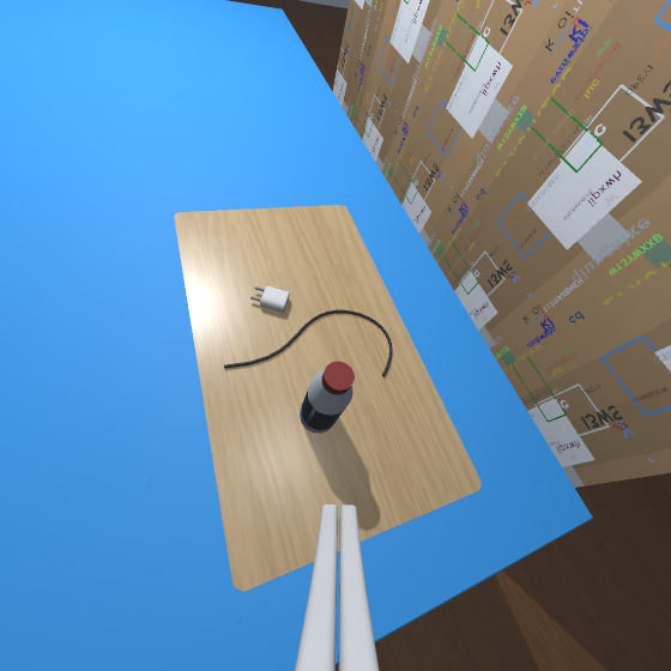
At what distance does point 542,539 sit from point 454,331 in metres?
0.295

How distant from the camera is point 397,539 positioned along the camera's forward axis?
0.369 metres

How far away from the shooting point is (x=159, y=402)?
39.0cm

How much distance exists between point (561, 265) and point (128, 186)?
31.11 inches

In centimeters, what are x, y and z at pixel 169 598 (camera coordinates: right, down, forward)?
(-15.2, 24.1, 30.5)

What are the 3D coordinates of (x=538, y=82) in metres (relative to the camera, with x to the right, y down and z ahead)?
(0.377, -0.470, 0.619)

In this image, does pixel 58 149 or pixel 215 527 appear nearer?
pixel 215 527

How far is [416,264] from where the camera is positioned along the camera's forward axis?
1.983 feet

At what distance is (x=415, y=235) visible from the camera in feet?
2.117

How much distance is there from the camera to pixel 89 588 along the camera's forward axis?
0.297 m

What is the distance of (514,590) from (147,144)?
1636 millimetres

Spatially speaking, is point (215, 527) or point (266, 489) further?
point (266, 489)

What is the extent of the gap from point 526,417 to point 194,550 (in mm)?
456

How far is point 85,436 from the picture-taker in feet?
1.168

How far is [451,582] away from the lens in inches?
14.14

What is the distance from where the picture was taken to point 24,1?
77.6cm
